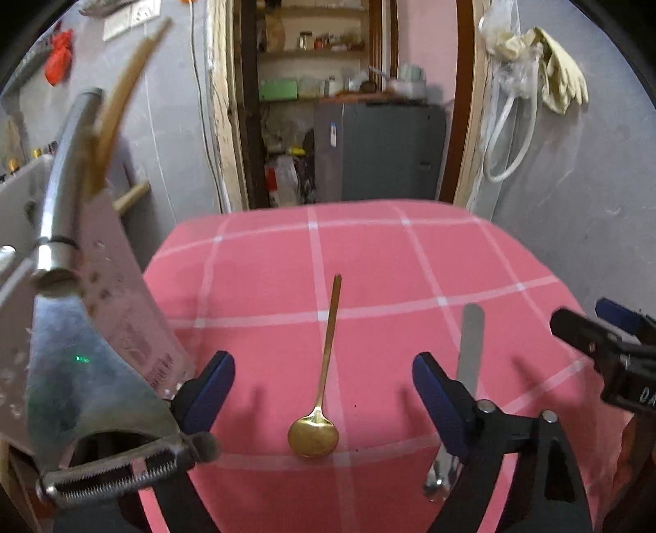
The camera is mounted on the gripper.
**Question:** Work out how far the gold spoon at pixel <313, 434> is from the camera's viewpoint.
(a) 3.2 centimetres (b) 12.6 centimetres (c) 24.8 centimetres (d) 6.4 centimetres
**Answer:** b

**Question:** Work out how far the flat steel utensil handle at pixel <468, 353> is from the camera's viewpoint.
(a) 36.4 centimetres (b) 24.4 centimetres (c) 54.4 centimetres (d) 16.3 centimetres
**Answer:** d

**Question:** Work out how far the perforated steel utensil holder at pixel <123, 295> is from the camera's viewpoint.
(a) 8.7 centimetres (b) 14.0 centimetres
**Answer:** a

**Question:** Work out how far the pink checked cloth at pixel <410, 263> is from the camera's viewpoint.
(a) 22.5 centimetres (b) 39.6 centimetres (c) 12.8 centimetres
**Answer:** a

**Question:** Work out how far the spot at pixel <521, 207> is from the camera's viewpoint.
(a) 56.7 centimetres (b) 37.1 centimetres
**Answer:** a

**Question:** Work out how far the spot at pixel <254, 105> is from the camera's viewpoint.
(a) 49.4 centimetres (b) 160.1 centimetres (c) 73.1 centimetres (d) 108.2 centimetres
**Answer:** d

